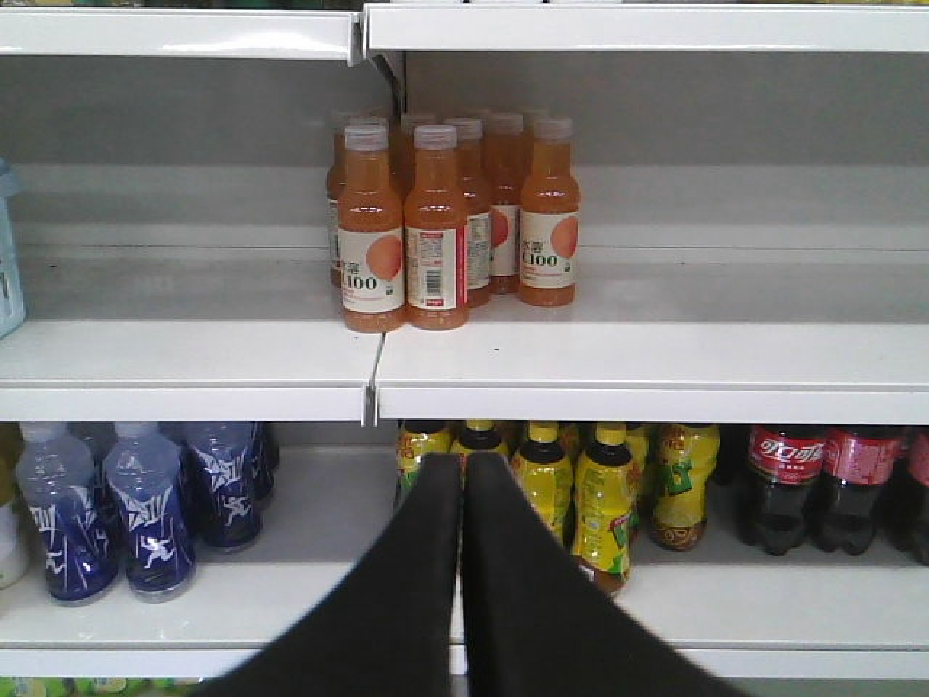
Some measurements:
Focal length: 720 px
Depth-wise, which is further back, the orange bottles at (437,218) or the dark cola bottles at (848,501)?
The more distant is the dark cola bottles.

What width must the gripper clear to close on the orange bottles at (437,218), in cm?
About 6.1 cm.

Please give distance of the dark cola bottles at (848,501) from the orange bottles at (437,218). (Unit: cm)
Roughly 57.7 cm in a straight line.

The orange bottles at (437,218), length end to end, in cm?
20.1 cm or so.

